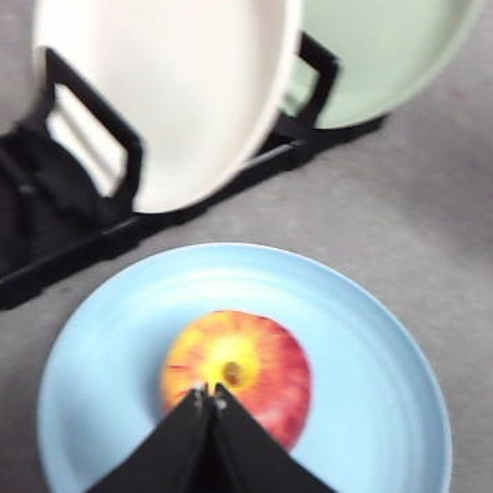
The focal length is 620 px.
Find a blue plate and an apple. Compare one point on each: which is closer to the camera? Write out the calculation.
Blue plate: at (377, 436), depth ≈ 32.5 cm
Apple: at (245, 352), depth ≈ 26.9 cm
Depths: 26.9 < 32.5
Closer to the camera: apple
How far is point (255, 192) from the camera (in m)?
0.434
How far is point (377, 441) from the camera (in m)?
0.323
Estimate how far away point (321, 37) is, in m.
0.451
